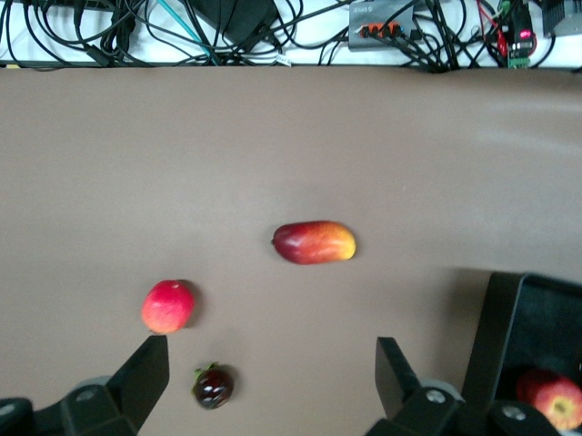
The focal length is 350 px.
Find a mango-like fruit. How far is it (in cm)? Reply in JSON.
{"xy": [314, 242], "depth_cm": 50.5}
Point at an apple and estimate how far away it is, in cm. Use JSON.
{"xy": [556, 400], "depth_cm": 44.9}
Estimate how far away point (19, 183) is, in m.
0.624
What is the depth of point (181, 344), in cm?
58.4
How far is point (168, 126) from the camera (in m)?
0.591
